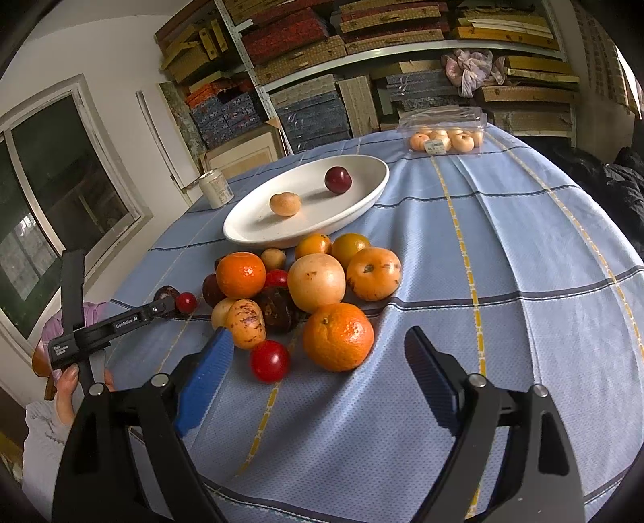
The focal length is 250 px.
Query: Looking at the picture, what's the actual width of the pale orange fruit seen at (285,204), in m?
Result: ~0.045 m
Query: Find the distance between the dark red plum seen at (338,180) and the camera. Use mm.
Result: ~340 mm
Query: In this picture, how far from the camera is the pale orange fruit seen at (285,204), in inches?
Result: ~13.3 in
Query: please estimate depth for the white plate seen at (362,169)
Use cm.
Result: ~37.0 cm
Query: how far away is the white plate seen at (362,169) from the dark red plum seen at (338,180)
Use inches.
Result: ~2.4 in
